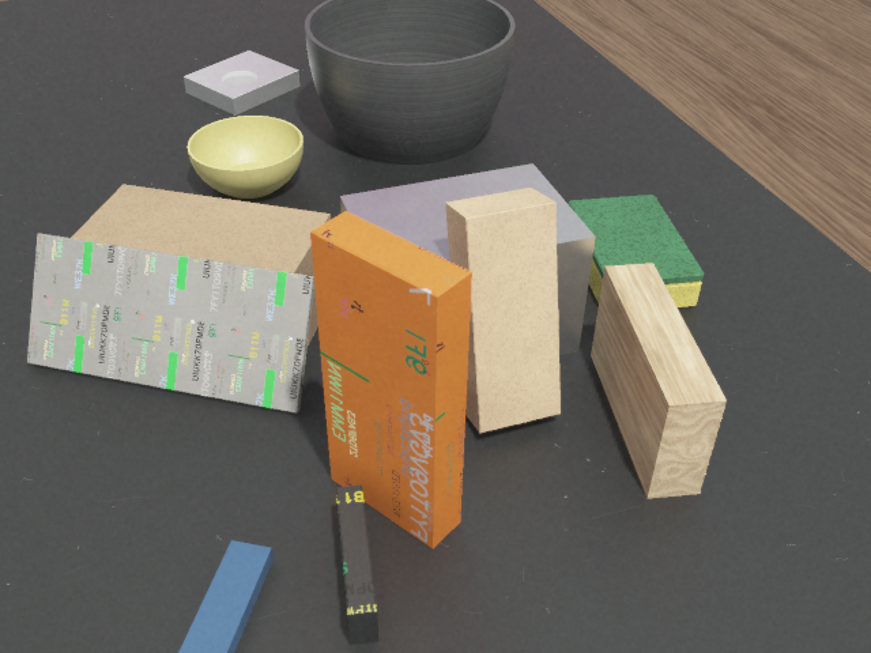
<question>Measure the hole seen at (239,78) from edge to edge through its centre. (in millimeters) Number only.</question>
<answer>30</answer>
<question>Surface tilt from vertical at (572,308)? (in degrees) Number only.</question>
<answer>0</answer>
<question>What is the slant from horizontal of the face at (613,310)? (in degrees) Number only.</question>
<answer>90</answer>
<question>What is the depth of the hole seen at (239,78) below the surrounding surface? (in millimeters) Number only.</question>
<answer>4</answer>
